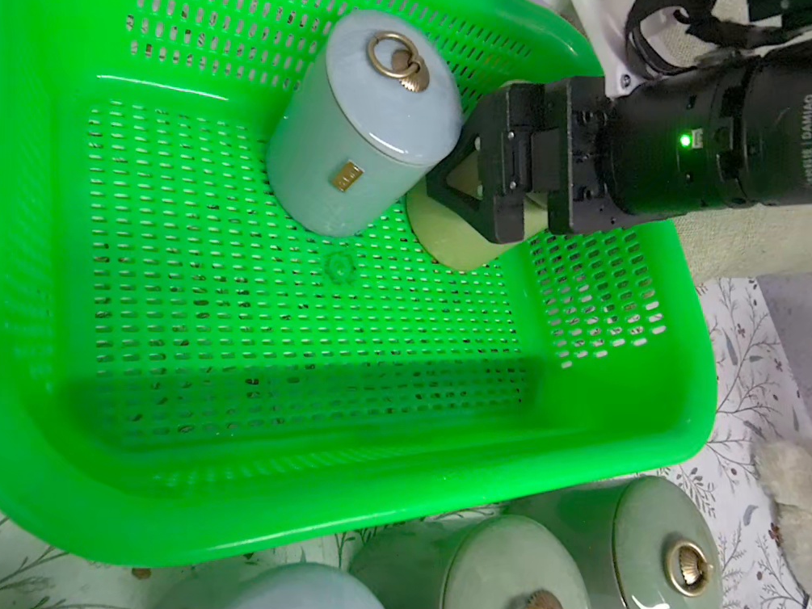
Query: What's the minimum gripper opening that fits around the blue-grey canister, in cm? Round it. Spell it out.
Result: Eight centimetres.
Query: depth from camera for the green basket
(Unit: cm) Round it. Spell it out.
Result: Eighteen centimetres.
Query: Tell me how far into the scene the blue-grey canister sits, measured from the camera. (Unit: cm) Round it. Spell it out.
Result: Twenty-five centimetres.
